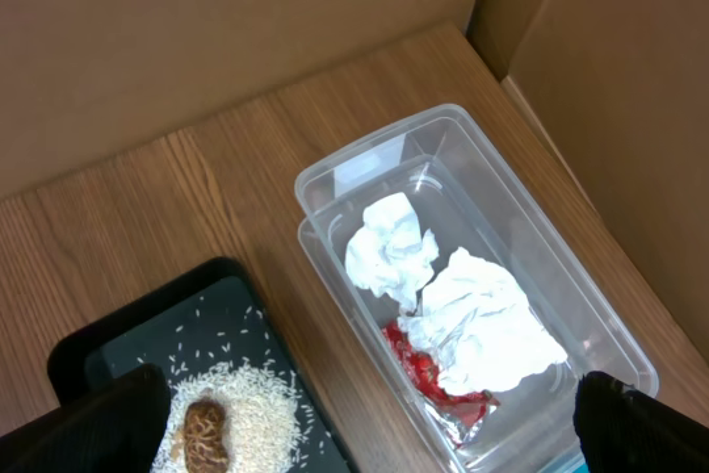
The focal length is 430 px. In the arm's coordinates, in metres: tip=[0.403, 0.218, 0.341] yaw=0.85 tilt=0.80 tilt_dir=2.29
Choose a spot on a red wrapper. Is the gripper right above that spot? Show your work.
Red wrapper: pixel (432, 381)
Going straight down, the gripper lands at: (326, 385)
Offset right in the picture ≈ 0.100 m
Offset up in the picture ≈ 0.005 m
Picture right, in the arm's axes = (cos(yaw), sin(yaw)) = (cos(0.85), sin(0.85)) = (0.660, 0.751)
Picture up, in the arm's axes = (-sin(yaw), cos(yaw)) = (-0.751, 0.660)
Move = offset right × picture right + offset up × picture up = 0.100 × (0.660, 0.751) + 0.005 × (-0.751, 0.660) = (0.062, 0.078) m
Target = tip + move = (0.403, 0.218) + (0.062, 0.078) = (0.465, 0.296) m
Distance to move = √(0.062² + 0.078²) = 0.100 m
Lined up (within 0.02 m)? 0.100 ≥ 0.02, so no
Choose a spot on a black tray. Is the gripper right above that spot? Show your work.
Black tray: pixel (125, 348)
Going straight down, the gripper lands at: (326, 385)
Offset right in the picture ≈ -0.193 m
Offset up in the picture ≈ 0.030 m
Picture right, in the arm's axes = (cos(yaw), sin(yaw)) = (cos(0.85), sin(0.85)) = (0.660, 0.751)
Picture up, in the arm's axes = (-sin(yaw), cos(yaw)) = (-0.751, 0.660)
Move = offset right × picture right + offset up × picture up = -0.193 × (0.660, 0.751) + 0.030 × (-0.751, 0.660) = (-0.150, -0.125) m
Target = tip + move = (0.403, 0.218) + (-0.150, -0.125) = (0.253, 0.093) m
Distance to move = √((-0.150)² + (-0.125)²) = 0.195 m
Lined up (within 0.02 m)? 0.195 ≥ 0.02, so no
